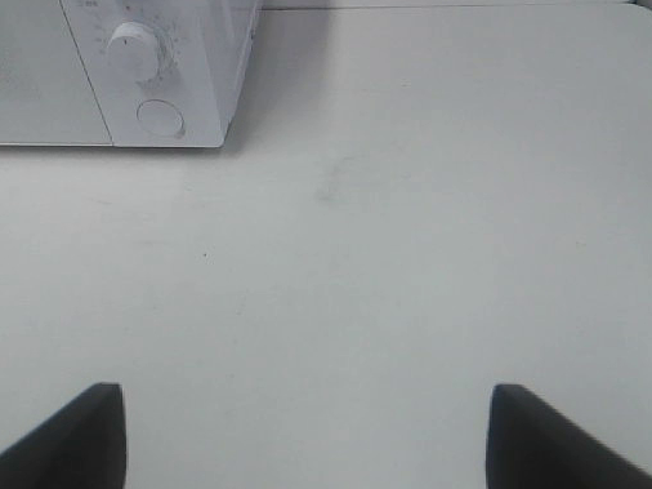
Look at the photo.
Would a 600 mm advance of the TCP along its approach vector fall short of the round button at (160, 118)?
no
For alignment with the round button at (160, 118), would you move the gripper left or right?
left
